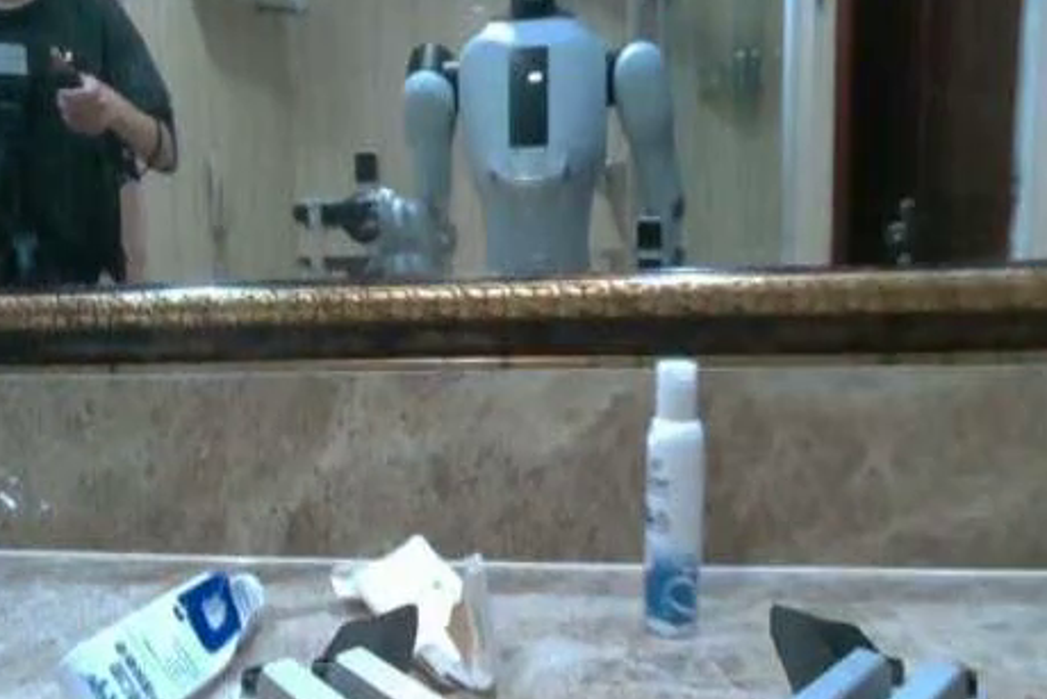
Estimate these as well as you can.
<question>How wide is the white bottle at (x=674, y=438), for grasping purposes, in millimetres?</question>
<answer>Looks like 38 mm.</answer>
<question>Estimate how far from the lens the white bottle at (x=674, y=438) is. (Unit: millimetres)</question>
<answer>490 mm, roughly.</answer>
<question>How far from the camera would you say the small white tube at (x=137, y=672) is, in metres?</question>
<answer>Estimated at 0.421 m.</answer>
